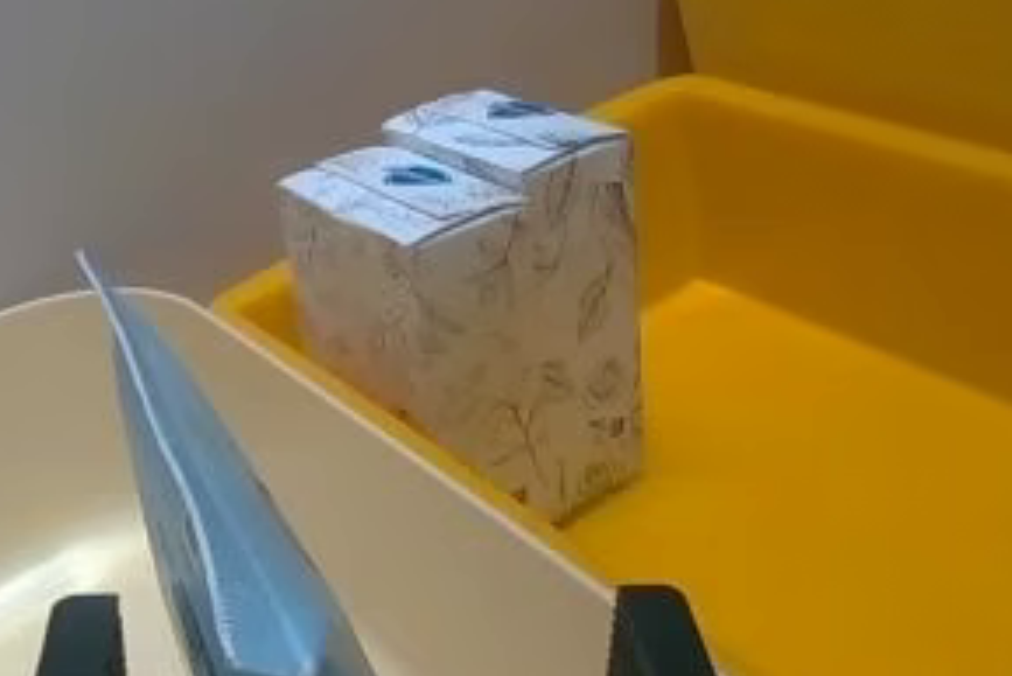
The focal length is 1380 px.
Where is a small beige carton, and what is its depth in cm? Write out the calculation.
Pixel: (579, 415)
Edge pixels: (489, 94), (638, 468)
Span in the image = √((638 - 489)² + (468 - 94)²) = 403 px
Real span ≈ 10.7 cm
Depth = focal length · real span / span in the image = 1380 · 10.7 / 403 = 36.6 cm
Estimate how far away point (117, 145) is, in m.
0.39
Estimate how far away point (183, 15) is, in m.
0.38
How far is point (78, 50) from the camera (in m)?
0.37
